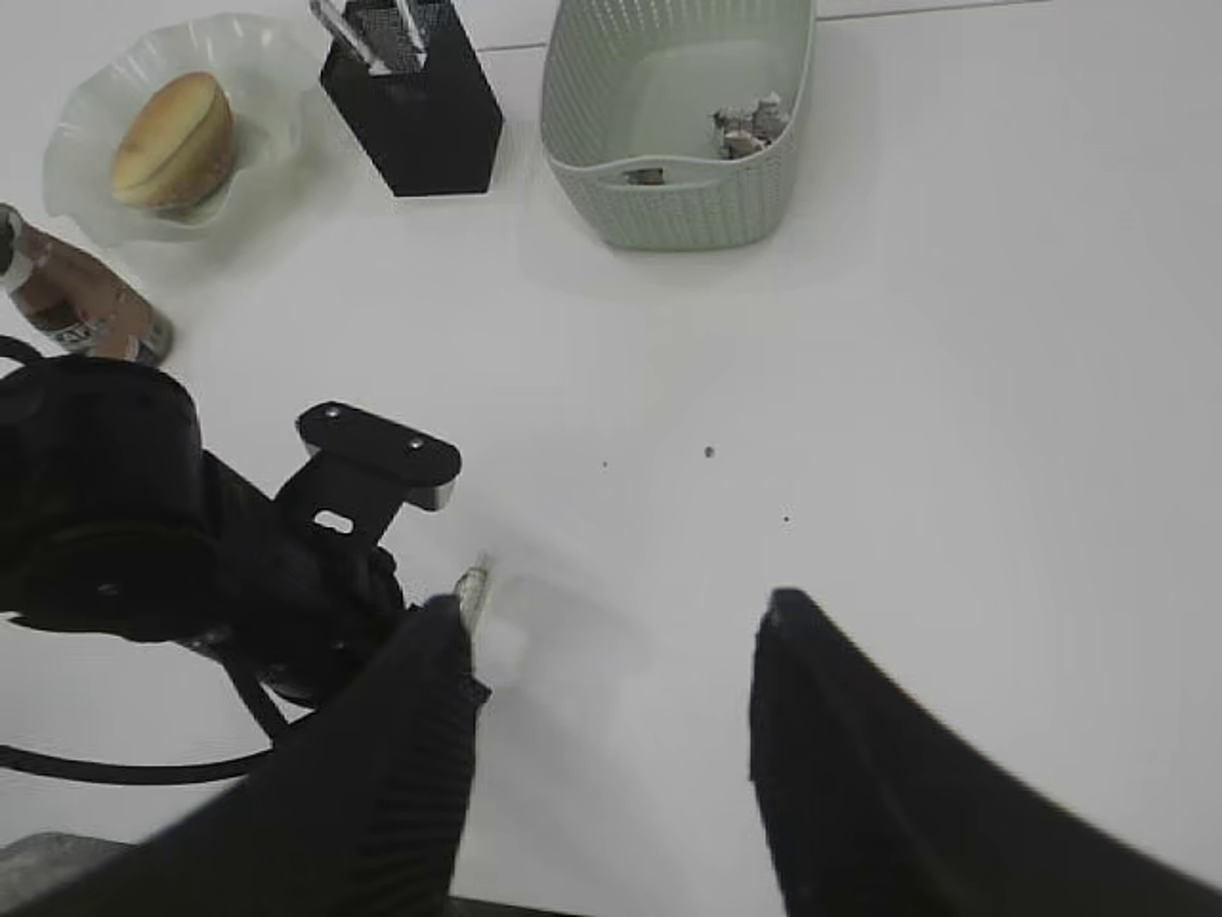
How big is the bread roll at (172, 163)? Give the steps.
Actual size ~ 9.2 cm
Opposite edges: (172, 83), (172, 209)
Size in the image = 209 - 83 = 126 px
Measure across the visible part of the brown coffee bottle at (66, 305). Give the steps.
Actual size ~ 5.7 cm
Opposite edges: (46, 337), (96, 261)
Size in the image = sqrt((96 - 46)**2 + (337 - 261)**2) = 91 px
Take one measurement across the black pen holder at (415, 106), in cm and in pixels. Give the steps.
Actual size ~ 9.6 cm
Opposite edges: (350, 127), (480, 68)
Size in the image = sqrt((480 - 350)**2 + (127 - 68)**2) = 143 px
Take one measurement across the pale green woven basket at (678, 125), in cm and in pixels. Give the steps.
Actual size ~ 15.3 cm
Opposite edges: (541, 126), (800, 126)
Size in the image = 800 - 541 = 259 px
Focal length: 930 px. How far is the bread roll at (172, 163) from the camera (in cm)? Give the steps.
Distance = focal length * actual size / size in the image = 930 * 9.2 / 126 = 67.9 cm
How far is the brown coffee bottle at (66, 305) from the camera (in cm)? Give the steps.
Distance = focal length * actual size / size in the image = 930 * 5.7 / 91 = 58.3 cm
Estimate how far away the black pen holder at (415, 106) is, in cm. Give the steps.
Distance = focal length * actual size / size in the image = 930 * 9.6 / 143 = 62.4 cm
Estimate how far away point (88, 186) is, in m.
0.700
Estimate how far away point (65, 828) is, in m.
0.517
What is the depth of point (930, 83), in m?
0.609
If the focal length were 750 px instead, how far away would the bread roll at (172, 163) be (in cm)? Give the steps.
Distance = focal length * actual size / size in the image = 750 * 9.2 / 126 = 54.8 cm
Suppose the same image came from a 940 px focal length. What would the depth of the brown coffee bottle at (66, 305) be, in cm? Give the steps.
Distance = focal length * actual size / size in the image = 940 * 5.7 / 91 = 58.9 cm
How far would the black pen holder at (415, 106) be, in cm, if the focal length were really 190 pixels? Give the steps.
Distance = focal length * actual size / size in the image = 190 * 9.6 / 143 = 12.8 cm
